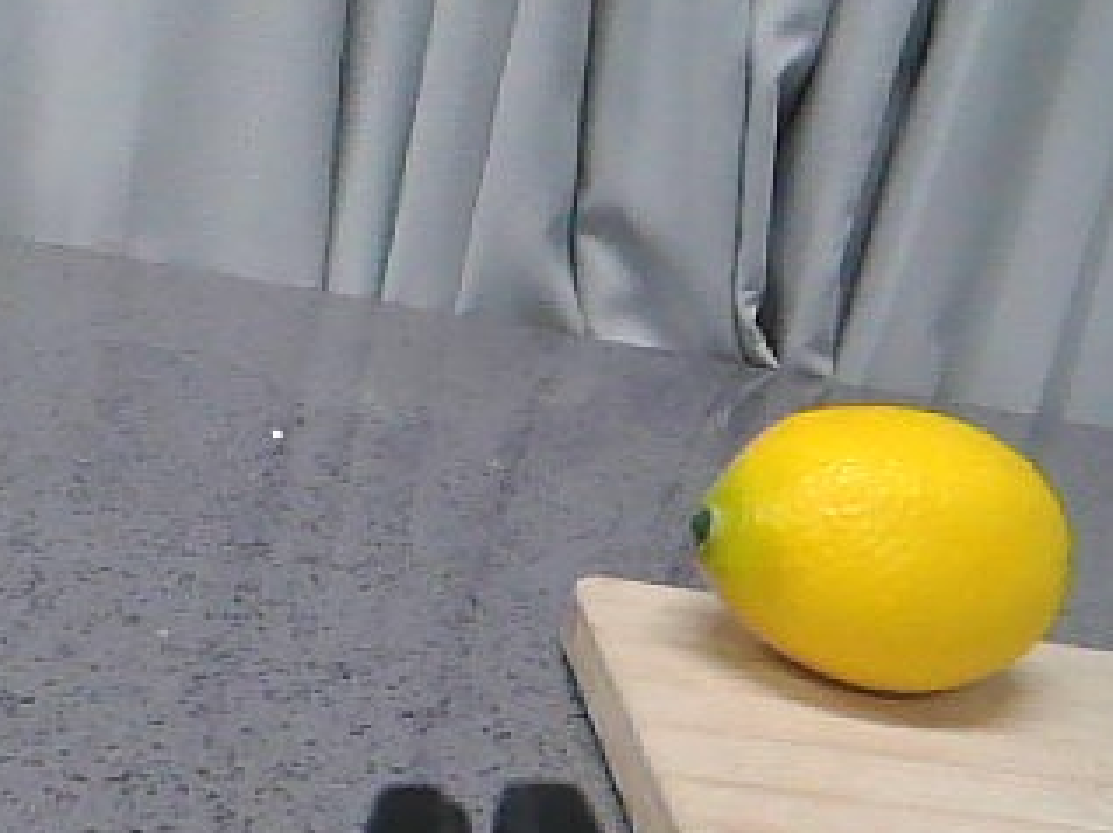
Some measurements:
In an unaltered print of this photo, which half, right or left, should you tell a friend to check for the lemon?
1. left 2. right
2
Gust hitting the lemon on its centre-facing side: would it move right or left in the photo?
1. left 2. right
2
